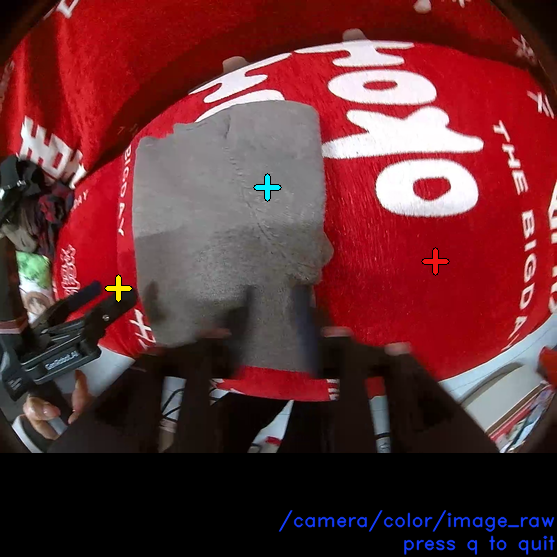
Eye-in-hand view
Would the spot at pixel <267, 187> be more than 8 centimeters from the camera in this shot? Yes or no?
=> yes
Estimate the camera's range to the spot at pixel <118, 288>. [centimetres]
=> 36.0 centimeters
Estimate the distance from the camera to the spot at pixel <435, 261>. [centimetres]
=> 16.7 centimeters
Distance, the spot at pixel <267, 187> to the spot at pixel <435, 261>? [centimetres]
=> 17.8 centimeters
